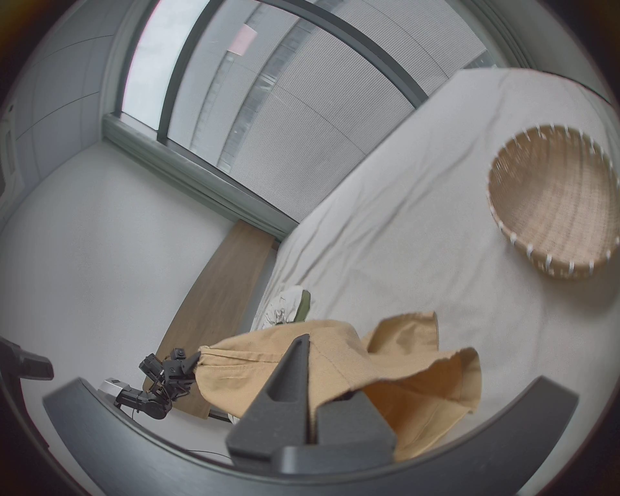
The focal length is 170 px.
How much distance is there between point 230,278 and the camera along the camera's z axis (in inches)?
45.48

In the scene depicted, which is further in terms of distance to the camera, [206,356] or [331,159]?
[331,159]

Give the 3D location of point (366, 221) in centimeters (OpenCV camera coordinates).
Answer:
(21.4, -10.2, 60.8)

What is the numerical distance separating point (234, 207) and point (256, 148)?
0.539 metres

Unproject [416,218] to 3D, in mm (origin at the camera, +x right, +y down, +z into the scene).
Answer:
(293, -82, 408)

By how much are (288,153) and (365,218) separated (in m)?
0.923

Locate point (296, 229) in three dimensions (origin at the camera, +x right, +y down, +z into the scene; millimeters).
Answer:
(-108, -167, 1429)

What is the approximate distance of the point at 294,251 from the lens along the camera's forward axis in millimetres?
1154

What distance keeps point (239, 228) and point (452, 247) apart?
151.5cm

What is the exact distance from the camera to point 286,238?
154.5 cm

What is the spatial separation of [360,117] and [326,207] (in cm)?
68.7

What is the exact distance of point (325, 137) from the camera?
1070 mm

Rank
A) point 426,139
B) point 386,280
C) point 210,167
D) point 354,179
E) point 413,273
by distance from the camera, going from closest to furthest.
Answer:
point 413,273 → point 386,280 → point 426,139 → point 354,179 → point 210,167

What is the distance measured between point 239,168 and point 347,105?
0.999 m

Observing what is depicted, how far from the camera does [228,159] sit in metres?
1.273

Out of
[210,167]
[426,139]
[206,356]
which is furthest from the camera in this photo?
[210,167]

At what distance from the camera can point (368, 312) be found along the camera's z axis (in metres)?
0.392

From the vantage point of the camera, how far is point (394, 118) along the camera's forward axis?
2.926 ft

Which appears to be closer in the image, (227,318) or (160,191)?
(227,318)

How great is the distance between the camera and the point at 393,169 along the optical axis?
627mm

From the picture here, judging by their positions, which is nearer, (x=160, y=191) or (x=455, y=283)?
(x=455, y=283)

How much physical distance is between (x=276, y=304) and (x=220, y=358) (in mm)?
529

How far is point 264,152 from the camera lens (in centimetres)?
120.2
